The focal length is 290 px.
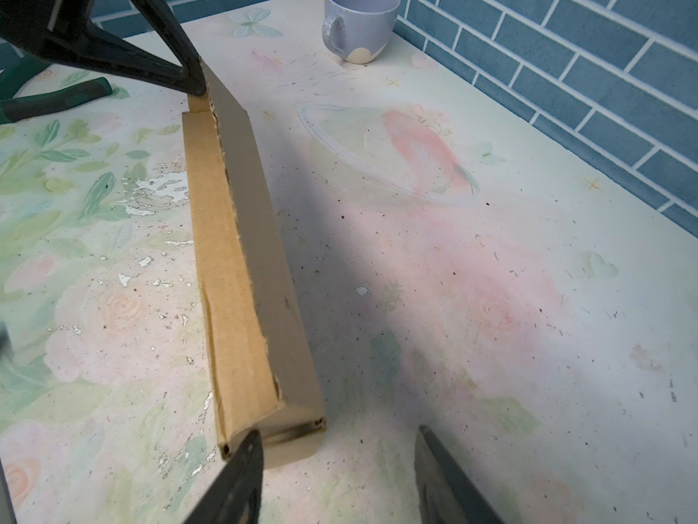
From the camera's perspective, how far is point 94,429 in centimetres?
21.8

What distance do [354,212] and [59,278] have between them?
311mm

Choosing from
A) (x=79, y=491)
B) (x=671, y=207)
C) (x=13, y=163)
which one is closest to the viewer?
(x=79, y=491)

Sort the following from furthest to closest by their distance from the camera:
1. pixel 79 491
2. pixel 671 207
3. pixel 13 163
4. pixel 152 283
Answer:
1. pixel 671 207
2. pixel 13 163
3. pixel 152 283
4. pixel 79 491

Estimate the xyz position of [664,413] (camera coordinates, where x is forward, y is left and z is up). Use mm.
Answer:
(288, -298, -134)

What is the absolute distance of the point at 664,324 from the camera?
1.111ft

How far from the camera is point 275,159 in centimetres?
39.1

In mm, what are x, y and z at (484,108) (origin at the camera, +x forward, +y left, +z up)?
(505, -221, 234)

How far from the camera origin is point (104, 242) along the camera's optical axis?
0.299 meters

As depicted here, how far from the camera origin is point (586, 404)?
0.282 meters

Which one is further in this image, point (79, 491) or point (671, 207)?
point (671, 207)

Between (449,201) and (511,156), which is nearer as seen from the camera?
(449,201)

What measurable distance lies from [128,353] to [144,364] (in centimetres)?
1.9

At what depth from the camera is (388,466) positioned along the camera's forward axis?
23.4 centimetres

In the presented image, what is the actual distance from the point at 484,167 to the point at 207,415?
43.9 cm

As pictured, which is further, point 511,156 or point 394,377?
point 511,156

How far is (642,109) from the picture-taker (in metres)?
0.418

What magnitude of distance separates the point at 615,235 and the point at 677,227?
101mm

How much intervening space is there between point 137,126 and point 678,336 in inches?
27.09

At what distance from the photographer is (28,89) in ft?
1.305

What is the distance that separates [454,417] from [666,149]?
45.3 cm

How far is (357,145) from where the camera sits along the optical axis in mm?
423

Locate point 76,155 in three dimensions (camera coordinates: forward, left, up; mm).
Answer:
(352, 336, 123)
